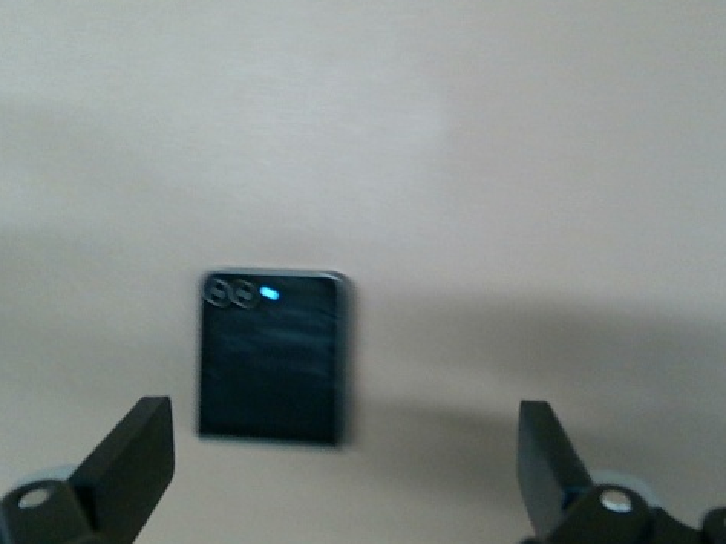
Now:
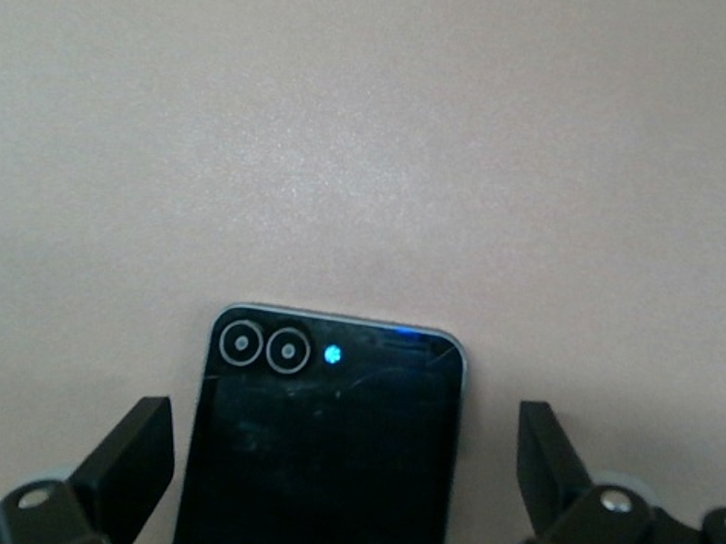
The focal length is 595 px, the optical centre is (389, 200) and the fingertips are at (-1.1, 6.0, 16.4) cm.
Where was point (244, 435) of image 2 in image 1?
[229, 360]
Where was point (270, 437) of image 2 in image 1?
[248, 360]
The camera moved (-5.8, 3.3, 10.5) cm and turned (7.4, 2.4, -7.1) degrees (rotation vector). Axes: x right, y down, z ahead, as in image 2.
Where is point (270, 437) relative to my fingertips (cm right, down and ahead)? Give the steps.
Same point in image 1: (248, 360)
Lens distortion: small
Without the rotation = (248, 360) rotated by (-7.4, -2.4, 7.1) degrees = (190, 426)
Disparity in x = 190 - 270 = -80 px
Pixels from centre = 190 - 389 = -199 px
Depth = (focal length * move right - pixels from centre * move ahead) / disparity = (595 * (-5.8) - (-199) * 10.5) / (-80) = (-3451 - (-2089.5)) / (-80) = -1361.5 / (-80) = 17.0 cm
Right of the camera = (x - centre x) * depth / focal length = (270 - 389) * 17.0 / 595 = -3.4 cm
Down from the camera = (y - centre y) * depth / focal length = (437 - 200) * 17.0 / 595 = 6.8 cm
From the fingertips = (right, down, depth) - fingertips = (-3.4, 6.8, 17.0) - (-1.1, 6.0, 16.4) = (-2.3, 0.8, 0.6) cm
Would closing now pinch that exact spot? maybe
